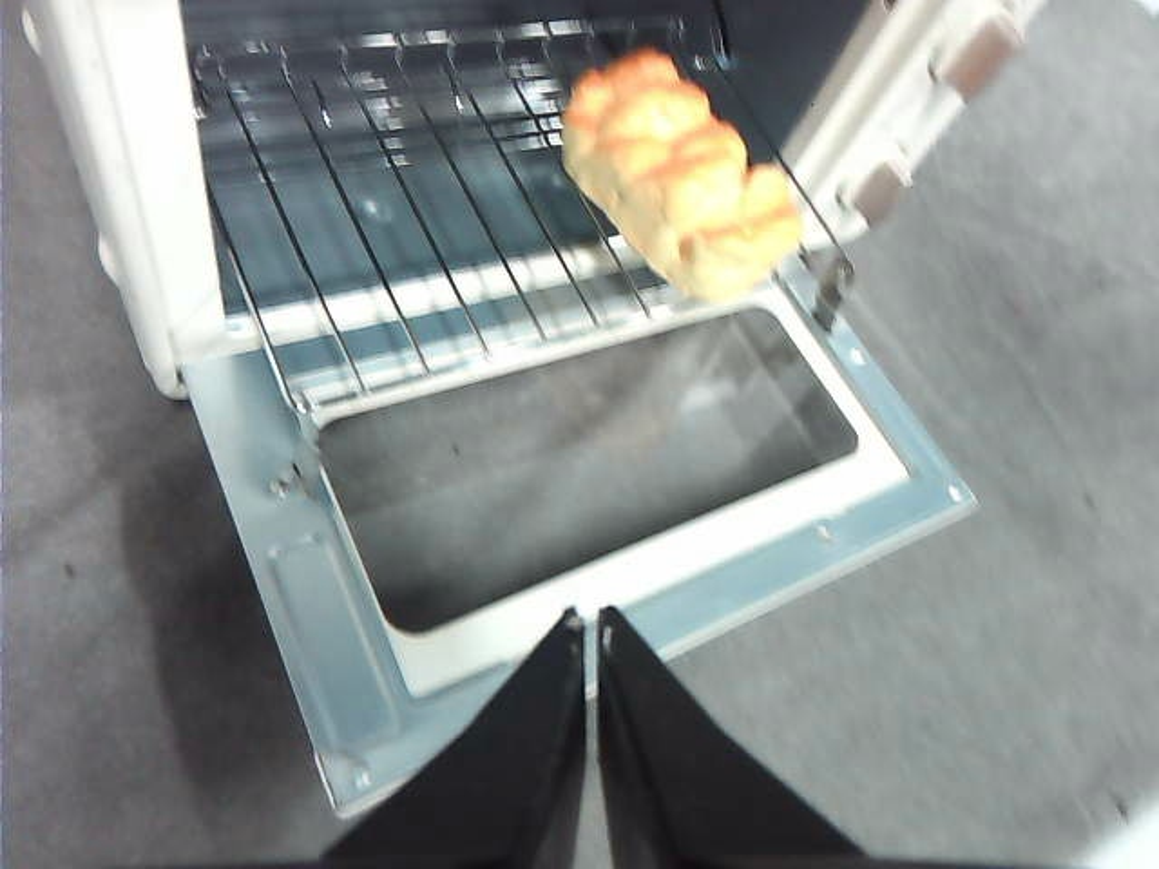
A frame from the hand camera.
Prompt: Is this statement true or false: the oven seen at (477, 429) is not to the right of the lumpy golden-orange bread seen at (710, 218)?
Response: True

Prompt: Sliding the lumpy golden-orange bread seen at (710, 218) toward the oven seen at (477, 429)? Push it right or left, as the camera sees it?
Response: Left

